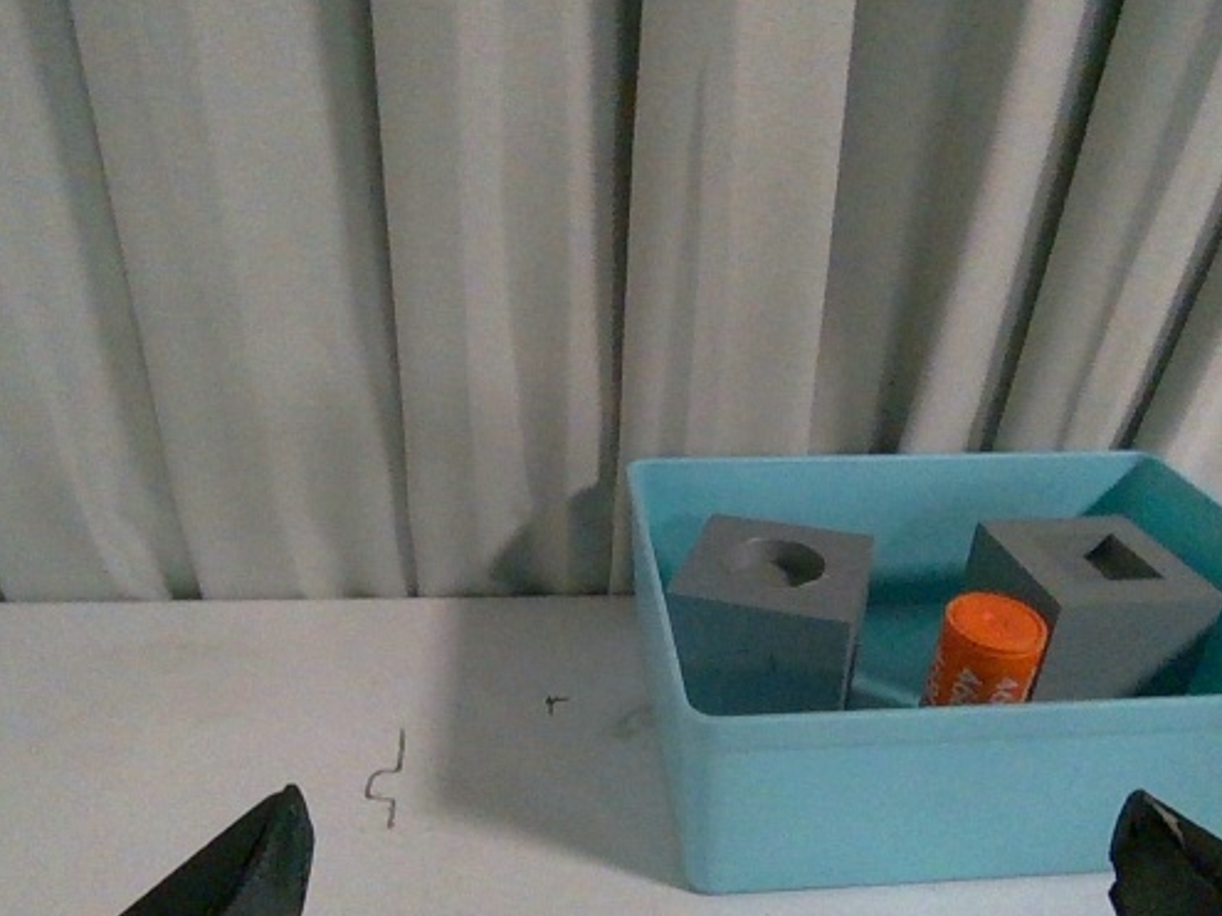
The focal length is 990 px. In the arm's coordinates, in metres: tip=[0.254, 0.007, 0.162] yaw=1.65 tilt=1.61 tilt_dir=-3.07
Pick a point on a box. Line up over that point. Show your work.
Box: at (949, 788)
Spot straight below the gripper: below the image
Error right in the image ≈ 0.136 m
Error up in the image ≈ 0.227 m
Image right, in the arm's axes = (cos(yaw), sin(yaw)) = (cos(1.65), sin(1.65)) = (-0.079, 0.997)
Image up, in the arm's axes = (-sin(yaw), cos(yaw)) = (-0.997, -0.079)
Move = error right × image right + error up × image up = 0.136 × (-0.079, 0.997) + 0.227 × (-0.997, -0.079) = (-0.237, 0.118) m
Goal = tip + move = (0.254, 0.007) + (-0.237, 0.118) = (0.017, 0.125) m
Distance to move = √((-0.237)² + 0.118²) = 0.265 m
Lined up before moving (within 0.02 m)? 0.265 ≥ 0.02, so no
